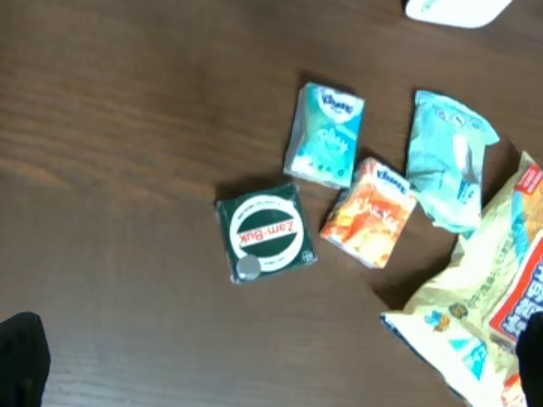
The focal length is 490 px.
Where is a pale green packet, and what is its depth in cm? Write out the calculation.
Position in the image: (453, 132)
Endpoints: (408, 154), (482, 171)
Size in the image = √((482 - 408)² + (171 - 154)²) = 76 px
True size ≈ 6.3 cm
Depth = focal length · true size / size in the image = 490 · 6.3 / 76 = 40.6 cm
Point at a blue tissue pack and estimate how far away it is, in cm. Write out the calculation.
Position in the image: (327, 123)
Endpoints: (315, 182), (335, 89)
Size in the image = √((335 - 315)² + (182 - 89)²) = 95 px
True size ≈ 7.6 cm
Depth = focal length · true size / size in the image = 490 · 7.6 / 95 = 39.2 cm
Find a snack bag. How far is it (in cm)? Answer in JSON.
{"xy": [537, 263], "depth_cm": 36.6}
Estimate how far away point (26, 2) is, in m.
0.378
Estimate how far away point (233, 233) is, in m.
0.357
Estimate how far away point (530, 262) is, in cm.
36.9
